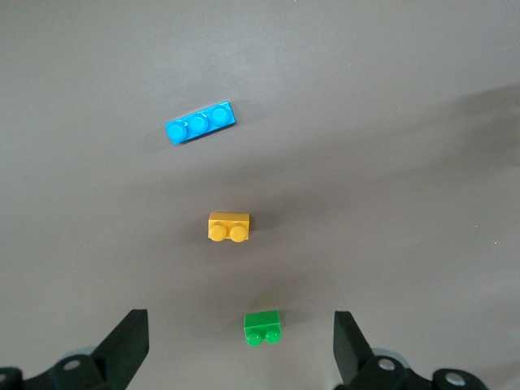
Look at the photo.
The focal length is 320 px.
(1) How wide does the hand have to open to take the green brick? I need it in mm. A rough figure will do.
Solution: 61
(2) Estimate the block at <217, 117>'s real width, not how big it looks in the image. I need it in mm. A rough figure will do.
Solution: 33
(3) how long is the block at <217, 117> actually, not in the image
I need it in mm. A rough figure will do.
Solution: 94
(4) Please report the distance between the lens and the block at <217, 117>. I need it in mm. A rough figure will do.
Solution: 425
